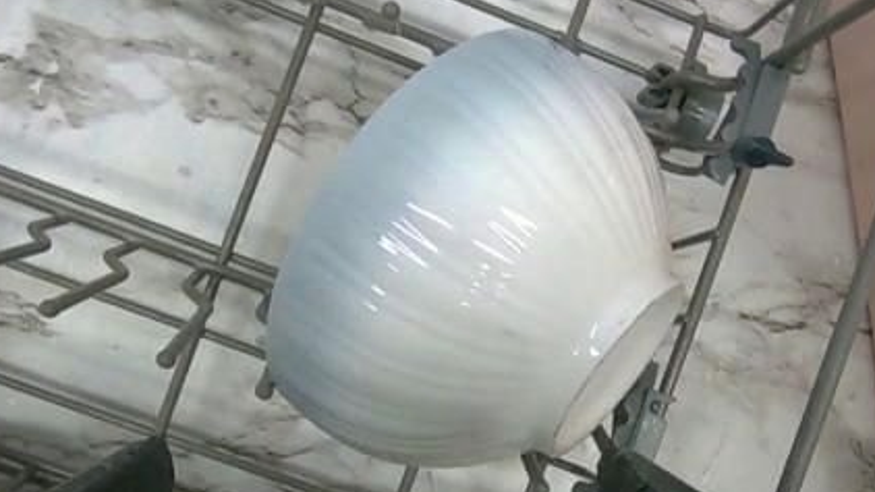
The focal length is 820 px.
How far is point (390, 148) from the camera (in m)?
0.177
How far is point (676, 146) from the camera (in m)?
0.306
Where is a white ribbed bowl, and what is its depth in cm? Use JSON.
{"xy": [475, 293], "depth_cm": 17.0}
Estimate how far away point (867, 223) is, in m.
0.331
